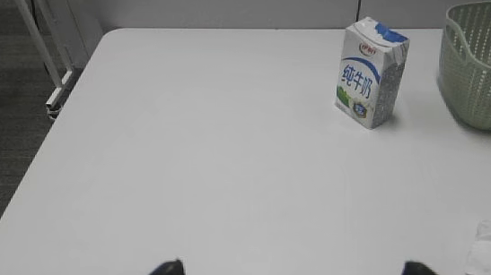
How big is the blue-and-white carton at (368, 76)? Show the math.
Physical size ≈ 11.2 cm
Opposite edges: (359, 122), (380, 23)
Size in pixels = √((380 − 359)² + (122 − 23)²) = 101 px
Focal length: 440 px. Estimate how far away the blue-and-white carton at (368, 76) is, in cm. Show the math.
Depth = focal length × physical size ÷ size in pixels = 440 × 11.2 ÷ 101 = 48.8 cm
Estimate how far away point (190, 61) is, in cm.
62.0
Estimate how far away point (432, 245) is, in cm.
41.1
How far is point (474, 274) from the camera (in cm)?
39.0
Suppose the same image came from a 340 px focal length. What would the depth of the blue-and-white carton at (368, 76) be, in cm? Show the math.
Depth = focal length × physical size ÷ size in pixels = 340 × 11.2 ÷ 101 = 37.7 cm
